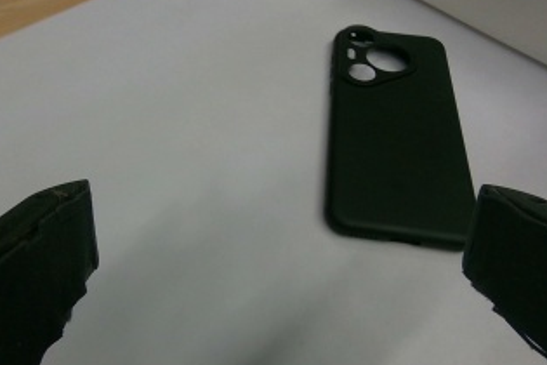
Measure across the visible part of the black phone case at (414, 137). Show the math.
Real size ≈ 7.6 cm
Edges: (328, 134), (462, 140)
Size in the image = √((462 - 328)² + (140 - 134)²) = 134 px
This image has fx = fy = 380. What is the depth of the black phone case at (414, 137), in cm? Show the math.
Distance = focal length · real size / size in the image = 380 · 7.6 / 134 = 21.6 cm
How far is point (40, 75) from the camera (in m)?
0.257
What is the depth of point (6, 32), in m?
0.315
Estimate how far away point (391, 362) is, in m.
0.160
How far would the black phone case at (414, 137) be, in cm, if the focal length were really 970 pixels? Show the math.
Distance = focal length · real size / size in the image = 970 · 7.6 / 134 = 55.0 cm
